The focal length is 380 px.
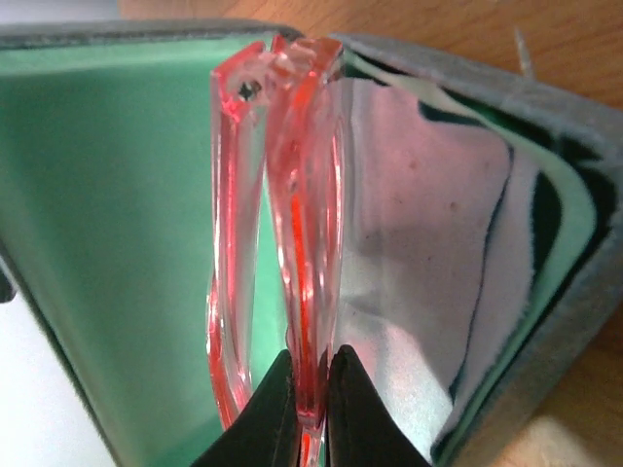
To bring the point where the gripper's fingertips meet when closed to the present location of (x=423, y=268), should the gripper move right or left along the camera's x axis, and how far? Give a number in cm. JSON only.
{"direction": "right", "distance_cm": 2.5}

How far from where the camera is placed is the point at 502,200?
0.07 m

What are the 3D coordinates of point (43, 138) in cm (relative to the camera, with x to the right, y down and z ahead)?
(-4.8, -1.7, 6.8)

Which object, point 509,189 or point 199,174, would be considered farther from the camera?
point 199,174

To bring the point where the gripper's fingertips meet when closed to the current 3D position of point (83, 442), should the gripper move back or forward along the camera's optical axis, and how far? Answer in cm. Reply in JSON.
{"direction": "forward", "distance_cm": 58.2}

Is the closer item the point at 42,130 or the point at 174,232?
the point at 42,130

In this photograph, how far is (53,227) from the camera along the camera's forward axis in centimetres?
7.4

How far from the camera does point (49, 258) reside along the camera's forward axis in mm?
75

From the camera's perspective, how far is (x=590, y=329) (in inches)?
2.31

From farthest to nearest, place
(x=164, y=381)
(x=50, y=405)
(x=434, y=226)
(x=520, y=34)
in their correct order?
(x=50, y=405) > (x=164, y=381) > (x=434, y=226) > (x=520, y=34)

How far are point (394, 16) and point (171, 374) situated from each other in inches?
4.39

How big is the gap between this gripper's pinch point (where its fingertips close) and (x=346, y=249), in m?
0.04

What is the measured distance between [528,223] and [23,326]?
2.504 feet

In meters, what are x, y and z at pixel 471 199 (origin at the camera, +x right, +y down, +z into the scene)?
(0.031, -0.006, 0.073)

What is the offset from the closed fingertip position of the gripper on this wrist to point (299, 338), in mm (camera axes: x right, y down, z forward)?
(-4, -8, -8)

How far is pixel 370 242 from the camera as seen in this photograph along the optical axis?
108mm

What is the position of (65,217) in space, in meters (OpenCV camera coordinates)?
(-0.049, -0.003, 0.076)

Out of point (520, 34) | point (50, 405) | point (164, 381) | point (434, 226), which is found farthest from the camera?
point (50, 405)

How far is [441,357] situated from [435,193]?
0.04 meters

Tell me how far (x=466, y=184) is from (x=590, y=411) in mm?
44

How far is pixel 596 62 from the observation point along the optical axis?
0.05 metres

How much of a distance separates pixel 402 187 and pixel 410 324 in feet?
0.12

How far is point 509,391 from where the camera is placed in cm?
7.6

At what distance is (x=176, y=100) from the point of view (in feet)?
0.27

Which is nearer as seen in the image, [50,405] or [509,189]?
[509,189]

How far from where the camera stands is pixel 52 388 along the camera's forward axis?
0.65 m

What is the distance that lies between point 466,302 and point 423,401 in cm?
3.9
